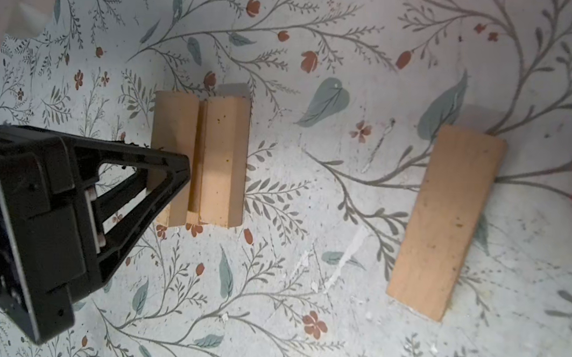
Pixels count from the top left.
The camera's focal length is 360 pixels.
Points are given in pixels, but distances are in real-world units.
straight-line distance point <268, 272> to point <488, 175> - 13 centimetres
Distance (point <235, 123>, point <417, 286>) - 13 centimetres
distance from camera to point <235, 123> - 21 centimetres
